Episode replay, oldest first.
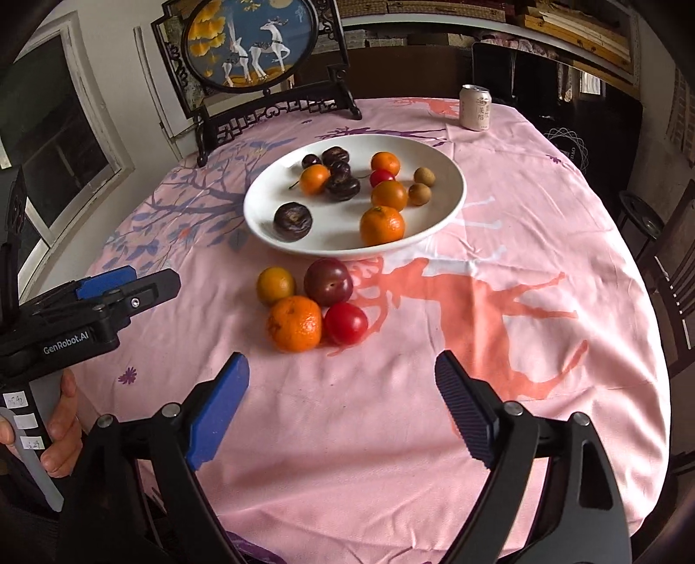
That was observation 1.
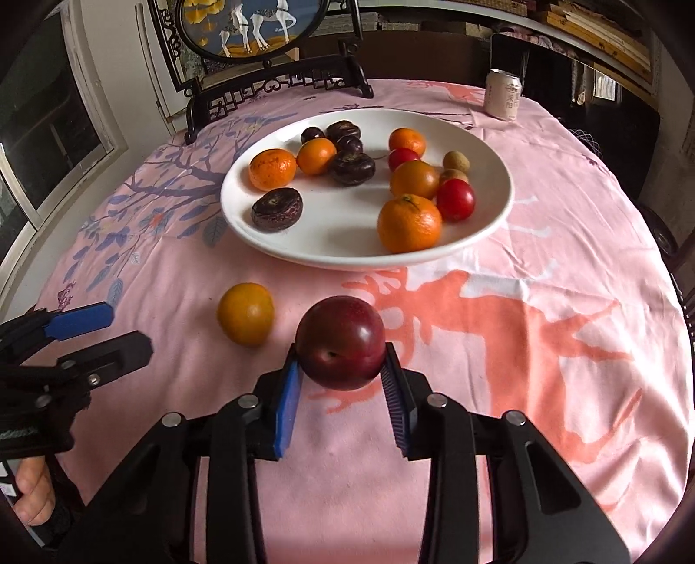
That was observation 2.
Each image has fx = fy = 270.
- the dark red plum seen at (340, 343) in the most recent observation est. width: 0.038 meters.
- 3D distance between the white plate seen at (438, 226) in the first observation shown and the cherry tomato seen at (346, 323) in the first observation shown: 0.114 meters.
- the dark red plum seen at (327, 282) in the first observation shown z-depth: 0.201 meters.
